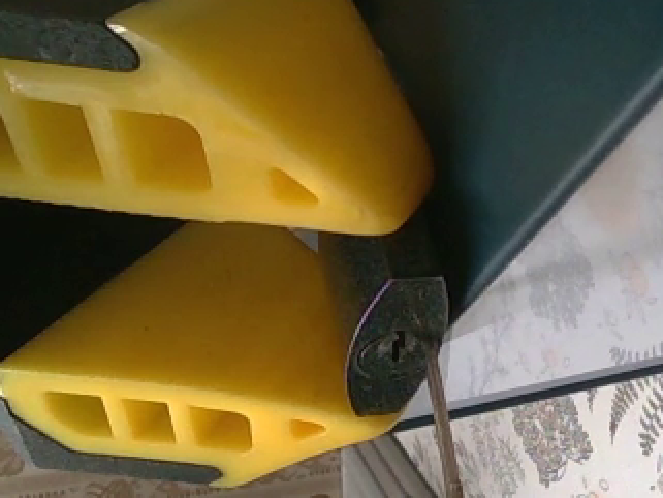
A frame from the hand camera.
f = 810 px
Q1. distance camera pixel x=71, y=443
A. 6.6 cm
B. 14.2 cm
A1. B. 14.2 cm

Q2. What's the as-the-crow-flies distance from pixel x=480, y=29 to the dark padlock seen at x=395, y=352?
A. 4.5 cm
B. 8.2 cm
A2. A. 4.5 cm

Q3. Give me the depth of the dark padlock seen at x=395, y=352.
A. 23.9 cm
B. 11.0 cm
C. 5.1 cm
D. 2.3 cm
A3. B. 11.0 cm

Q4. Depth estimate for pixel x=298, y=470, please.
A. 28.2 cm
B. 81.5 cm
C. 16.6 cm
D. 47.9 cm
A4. B. 81.5 cm

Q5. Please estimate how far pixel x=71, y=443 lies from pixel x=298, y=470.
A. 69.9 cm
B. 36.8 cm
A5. A. 69.9 cm

